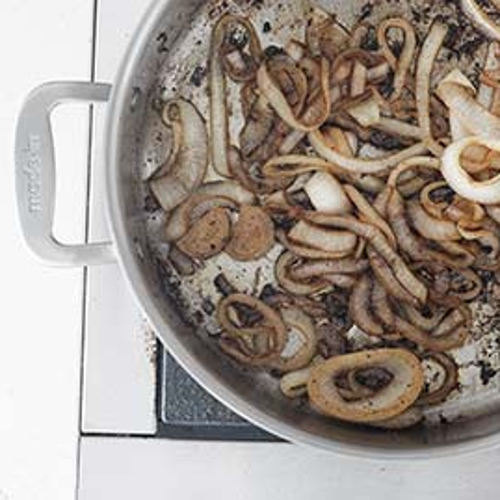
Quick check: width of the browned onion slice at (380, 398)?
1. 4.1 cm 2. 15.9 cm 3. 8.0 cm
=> 1. 4.1 cm
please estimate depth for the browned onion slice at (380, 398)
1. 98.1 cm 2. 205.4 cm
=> 1. 98.1 cm
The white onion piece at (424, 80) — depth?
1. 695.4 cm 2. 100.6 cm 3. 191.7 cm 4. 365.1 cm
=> 2. 100.6 cm
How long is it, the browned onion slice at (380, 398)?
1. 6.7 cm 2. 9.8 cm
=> 1. 6.7 cm
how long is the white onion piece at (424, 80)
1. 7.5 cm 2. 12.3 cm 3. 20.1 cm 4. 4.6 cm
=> 1. 7.5 cm
